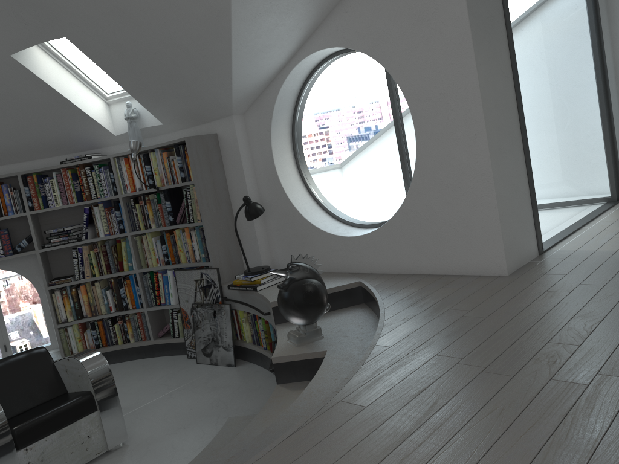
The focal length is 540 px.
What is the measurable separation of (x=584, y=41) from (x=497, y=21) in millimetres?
24427

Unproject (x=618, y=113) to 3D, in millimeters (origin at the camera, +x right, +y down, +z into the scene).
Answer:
(3114, -1030, 5407)

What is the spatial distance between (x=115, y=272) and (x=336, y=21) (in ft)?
10.7

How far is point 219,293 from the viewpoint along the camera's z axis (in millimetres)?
4806

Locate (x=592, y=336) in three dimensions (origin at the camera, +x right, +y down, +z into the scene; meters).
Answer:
(1.21, 0.51, 2.28)

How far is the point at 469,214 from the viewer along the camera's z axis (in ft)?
11.6

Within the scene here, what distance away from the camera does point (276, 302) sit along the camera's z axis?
12.8 ft

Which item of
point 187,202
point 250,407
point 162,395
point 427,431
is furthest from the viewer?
point 187,202

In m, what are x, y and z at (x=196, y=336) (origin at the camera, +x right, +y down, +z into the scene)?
(-1.05, 1.11, 4.96)

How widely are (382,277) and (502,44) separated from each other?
1.82 meters

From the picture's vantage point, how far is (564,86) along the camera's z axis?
24839 millimetres

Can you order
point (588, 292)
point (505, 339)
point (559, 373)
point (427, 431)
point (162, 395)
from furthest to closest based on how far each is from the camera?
point (162, 395), point (588, 292), point (505, 339), point (559, 373), point (427, 431)

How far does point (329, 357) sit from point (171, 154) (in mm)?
2780

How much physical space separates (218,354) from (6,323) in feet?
88.8

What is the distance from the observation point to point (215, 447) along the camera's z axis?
3003 mm

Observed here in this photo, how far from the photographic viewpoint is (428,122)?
3.59 metres

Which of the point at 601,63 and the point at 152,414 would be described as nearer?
the point at 152,414

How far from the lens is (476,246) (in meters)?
3.54

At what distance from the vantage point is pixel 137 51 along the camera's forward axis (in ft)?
13.4

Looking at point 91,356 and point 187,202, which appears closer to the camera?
point 91,356

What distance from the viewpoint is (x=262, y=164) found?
4823 mm

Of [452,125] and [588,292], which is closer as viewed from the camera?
[588,292]

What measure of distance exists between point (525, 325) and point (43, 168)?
458 centimetres
